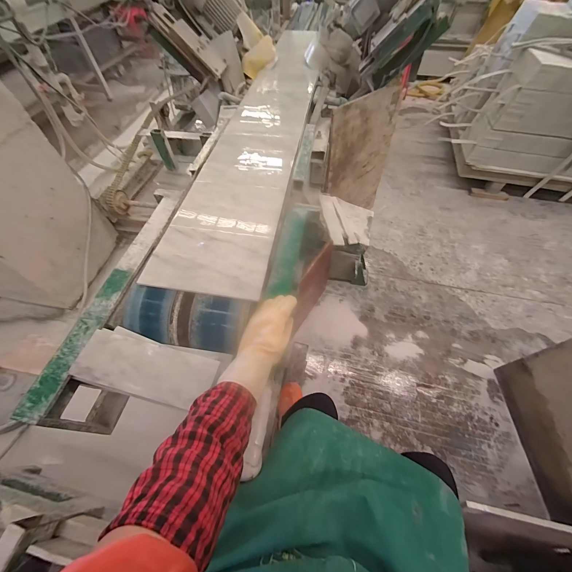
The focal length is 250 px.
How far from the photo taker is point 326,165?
122.7 cm

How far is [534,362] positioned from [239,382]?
1.20m

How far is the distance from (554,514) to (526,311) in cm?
87.5

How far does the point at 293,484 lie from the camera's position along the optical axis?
17.66 inches

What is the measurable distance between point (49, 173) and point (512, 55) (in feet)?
8.31

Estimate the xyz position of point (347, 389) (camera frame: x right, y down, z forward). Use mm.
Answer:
(283, 478, 1174)

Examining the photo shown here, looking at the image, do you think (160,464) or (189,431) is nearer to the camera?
(160,464)

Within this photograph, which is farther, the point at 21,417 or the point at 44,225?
the point at 44,225

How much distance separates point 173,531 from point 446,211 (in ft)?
6.92

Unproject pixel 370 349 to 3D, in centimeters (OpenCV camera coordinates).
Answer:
(42.3, 31.8, 127.0)

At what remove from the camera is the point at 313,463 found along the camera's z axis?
1.597 feet

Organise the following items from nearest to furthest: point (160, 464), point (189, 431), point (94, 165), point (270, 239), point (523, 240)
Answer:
point (160, 464) → point (189, 431) → point (270, 239) → point (523, 240) → point (94, 165)

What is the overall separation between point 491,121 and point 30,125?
237.0 cm

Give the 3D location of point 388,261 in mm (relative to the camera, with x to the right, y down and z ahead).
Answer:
(634, -149, 1563)

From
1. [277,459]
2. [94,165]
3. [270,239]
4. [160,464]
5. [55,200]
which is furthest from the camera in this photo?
[94,165]

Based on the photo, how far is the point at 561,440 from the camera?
0.89m

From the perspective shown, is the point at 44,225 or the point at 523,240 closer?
the point at 44,225

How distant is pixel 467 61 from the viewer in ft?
6.30

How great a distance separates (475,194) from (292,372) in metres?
1.84

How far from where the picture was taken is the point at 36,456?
3.425 feet

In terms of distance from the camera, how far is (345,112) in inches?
43.09

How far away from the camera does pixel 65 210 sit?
126.0 centimetres

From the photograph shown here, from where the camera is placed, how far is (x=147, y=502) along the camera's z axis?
221mm
